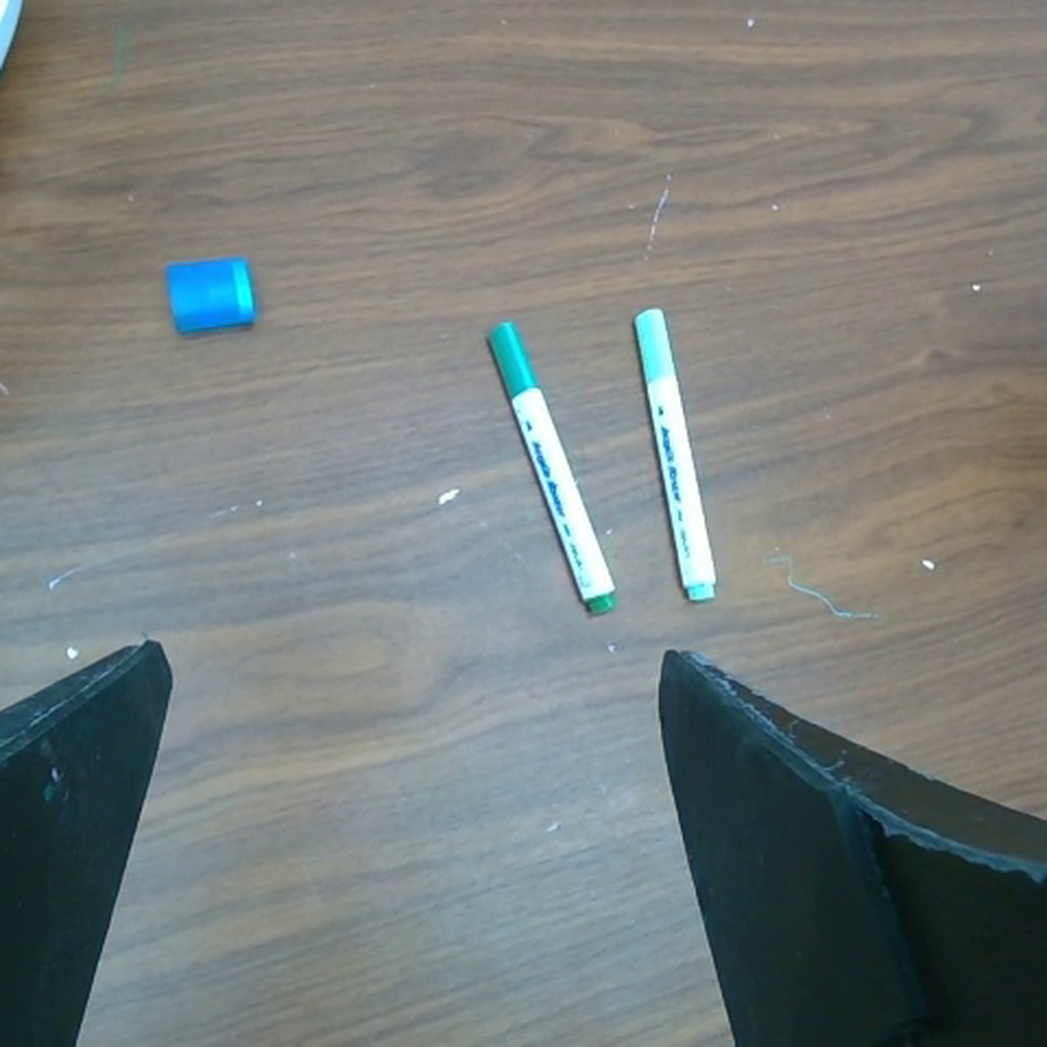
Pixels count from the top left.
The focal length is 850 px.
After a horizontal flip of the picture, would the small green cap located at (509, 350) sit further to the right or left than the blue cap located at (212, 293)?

left

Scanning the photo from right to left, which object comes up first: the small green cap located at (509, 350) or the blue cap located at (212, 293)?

the small green cap

